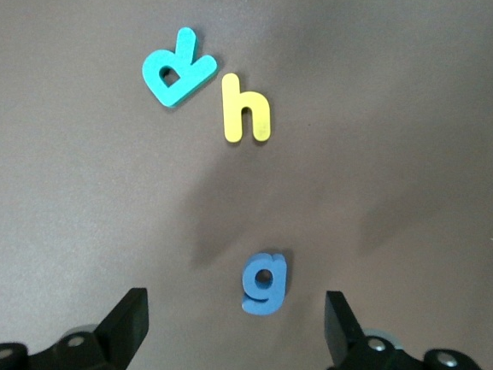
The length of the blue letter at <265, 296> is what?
34 mm
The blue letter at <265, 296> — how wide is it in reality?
23 mm
